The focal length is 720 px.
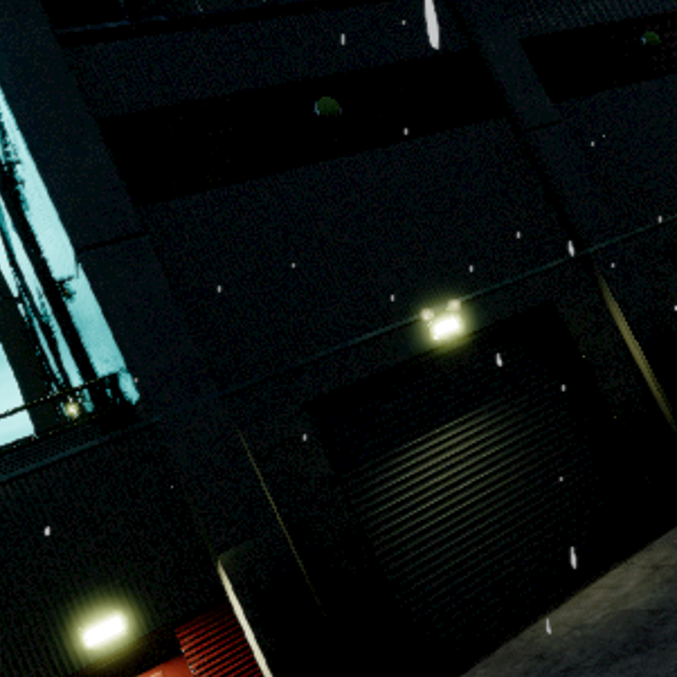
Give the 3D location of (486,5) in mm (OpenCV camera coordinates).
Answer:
(2937, -6330, 13939)

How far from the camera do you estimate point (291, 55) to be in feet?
41.0

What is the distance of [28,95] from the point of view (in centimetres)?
1074

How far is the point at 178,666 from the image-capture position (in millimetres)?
9079

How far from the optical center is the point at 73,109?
10857 millimetres

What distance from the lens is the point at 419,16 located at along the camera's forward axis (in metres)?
13.6

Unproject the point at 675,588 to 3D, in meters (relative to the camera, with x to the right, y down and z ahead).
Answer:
(4.34, 3.21, 8.61)

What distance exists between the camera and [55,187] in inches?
409

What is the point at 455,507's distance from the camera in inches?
433

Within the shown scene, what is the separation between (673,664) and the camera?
6.65 meters

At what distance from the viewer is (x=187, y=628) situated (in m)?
9.15
